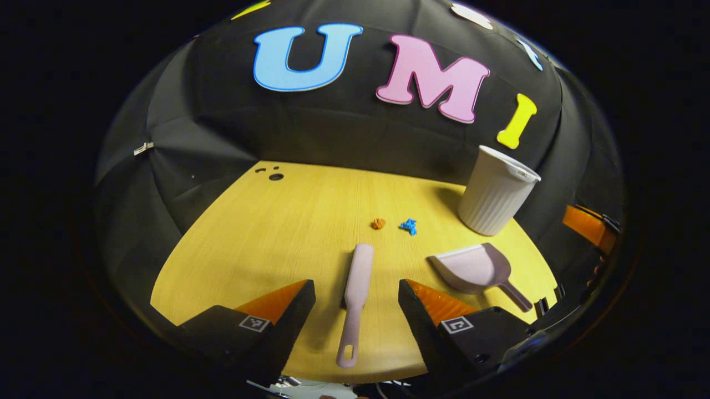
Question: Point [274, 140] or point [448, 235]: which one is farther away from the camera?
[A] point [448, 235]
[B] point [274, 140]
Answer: [B]

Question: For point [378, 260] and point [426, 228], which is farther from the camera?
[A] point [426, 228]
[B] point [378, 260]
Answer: [A]

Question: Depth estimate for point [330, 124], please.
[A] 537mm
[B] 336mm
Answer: [A]

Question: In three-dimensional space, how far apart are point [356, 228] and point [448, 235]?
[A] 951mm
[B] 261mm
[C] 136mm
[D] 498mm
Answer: [B]

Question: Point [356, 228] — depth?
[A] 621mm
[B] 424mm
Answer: [B]

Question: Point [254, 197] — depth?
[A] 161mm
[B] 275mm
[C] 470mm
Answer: [C]

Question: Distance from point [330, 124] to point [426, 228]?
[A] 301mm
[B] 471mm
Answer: [B]

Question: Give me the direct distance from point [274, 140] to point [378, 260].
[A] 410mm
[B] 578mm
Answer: [B]

